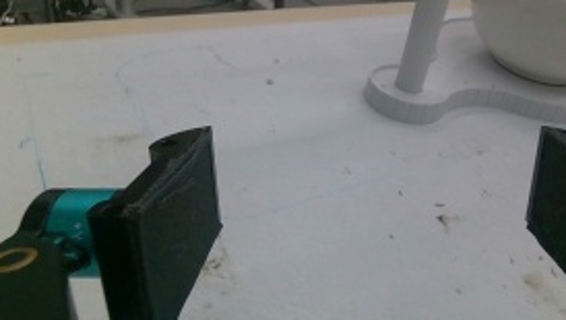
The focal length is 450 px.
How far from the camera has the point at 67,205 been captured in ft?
0.266

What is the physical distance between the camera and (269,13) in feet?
1.391

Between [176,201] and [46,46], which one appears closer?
[176,201]

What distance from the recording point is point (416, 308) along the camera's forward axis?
0.187 meters

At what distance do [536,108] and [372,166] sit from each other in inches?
6.12

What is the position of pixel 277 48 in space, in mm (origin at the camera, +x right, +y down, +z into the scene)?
(-3, -91, 367)

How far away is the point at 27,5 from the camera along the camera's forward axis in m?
1.406

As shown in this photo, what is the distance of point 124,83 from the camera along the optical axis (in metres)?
0.303

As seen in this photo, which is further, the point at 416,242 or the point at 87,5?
the point at 87,5

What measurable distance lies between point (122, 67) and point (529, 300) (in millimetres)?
284

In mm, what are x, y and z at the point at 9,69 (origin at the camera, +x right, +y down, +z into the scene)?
(-172, -58, 303)

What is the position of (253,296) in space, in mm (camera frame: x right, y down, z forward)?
(-12, 56, 187)

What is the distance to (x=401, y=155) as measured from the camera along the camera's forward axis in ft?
0.884

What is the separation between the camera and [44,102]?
0.915ft

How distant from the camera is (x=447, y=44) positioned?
0.382 m

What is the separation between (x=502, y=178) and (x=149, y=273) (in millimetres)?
244

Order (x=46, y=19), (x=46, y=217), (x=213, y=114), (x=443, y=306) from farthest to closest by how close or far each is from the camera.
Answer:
1. (x=46, y=19)
2. (x=213, y=114)
3. (x=443, y=306)
4. (x=46, y=217)

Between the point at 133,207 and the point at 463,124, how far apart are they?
279mm

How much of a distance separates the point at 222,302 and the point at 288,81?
18.5 cm

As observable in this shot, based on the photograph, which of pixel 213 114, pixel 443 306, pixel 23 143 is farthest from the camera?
pixel 213 114

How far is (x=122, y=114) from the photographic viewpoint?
0.277m

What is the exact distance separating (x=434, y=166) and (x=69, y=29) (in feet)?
0.937

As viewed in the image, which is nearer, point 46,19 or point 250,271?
point 250,271
